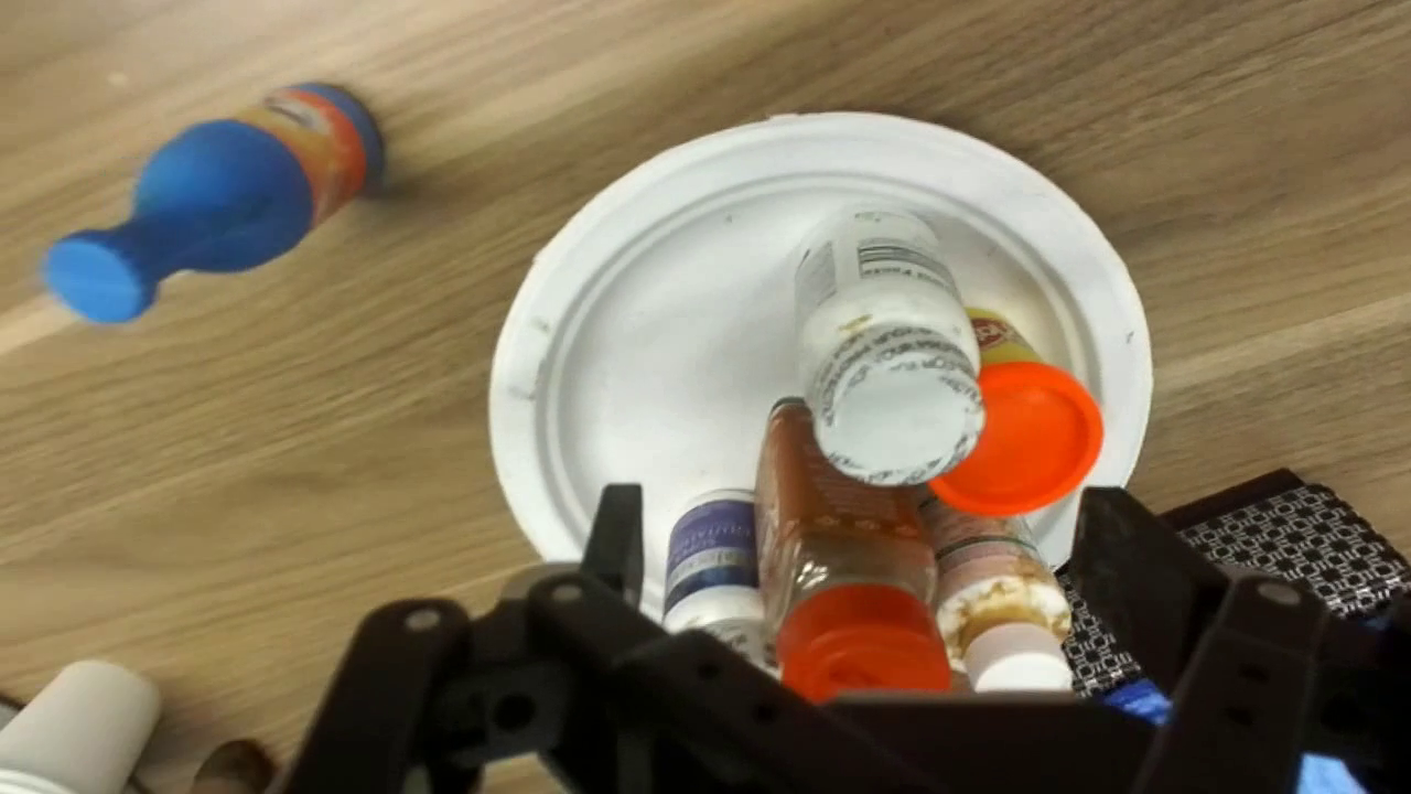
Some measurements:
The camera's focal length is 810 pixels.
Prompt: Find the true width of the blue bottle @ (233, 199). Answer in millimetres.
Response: The blue bottle @ (233, 199): about 32 mm.

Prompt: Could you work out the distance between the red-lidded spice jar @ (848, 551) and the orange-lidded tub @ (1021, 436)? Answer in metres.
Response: approx 0.061 m

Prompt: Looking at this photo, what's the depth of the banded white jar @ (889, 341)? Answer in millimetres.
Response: Maybe 186 mm.

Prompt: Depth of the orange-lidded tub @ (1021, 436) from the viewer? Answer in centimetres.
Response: It's about 23.0 cm away.

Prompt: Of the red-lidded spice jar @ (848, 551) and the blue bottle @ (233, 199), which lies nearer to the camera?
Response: The blue bottle, it seems.

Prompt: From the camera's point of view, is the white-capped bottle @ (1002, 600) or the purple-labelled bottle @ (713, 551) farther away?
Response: The purple-labelled bottle is the more distant one.

